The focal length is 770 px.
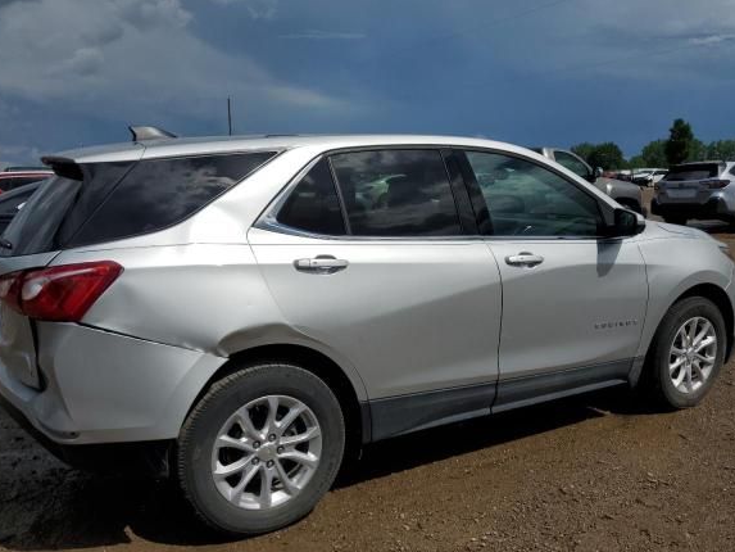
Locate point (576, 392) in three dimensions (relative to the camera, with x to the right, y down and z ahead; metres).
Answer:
(1.16, 0.65, 4.29)

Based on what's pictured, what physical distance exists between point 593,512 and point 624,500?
228 mm

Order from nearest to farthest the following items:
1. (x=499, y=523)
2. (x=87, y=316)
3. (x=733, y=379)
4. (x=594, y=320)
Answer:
(x=87, y=316), (x=499, y=523), (x=594, y=320), (x=733, y=379)

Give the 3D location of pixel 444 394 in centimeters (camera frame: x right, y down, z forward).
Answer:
(37, 57, 370)

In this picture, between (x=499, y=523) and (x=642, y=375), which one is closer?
(x=499, y=523)

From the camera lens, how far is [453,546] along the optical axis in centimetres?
320

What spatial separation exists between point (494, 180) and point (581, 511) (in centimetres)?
171

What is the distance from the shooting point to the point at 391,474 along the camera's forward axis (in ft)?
13.0

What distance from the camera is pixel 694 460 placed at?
13.3ft

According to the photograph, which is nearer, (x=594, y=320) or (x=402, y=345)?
(x=402, y=345)

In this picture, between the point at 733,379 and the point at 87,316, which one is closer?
the point at 87,316

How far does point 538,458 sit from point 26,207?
2888mm

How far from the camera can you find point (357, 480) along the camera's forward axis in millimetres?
3892

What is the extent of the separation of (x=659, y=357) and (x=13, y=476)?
12.1 feet

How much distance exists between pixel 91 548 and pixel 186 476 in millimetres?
604

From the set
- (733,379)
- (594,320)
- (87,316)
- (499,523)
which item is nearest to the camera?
(87,316)

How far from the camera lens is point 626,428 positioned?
4.56 m

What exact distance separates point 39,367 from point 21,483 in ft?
3.97

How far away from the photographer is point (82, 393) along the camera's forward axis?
2.86m

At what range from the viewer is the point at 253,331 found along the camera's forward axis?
10.1 feet

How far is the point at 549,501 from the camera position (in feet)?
11.8

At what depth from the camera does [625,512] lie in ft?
11.4

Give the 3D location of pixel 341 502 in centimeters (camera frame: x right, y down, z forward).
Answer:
(-12, 108, 363)
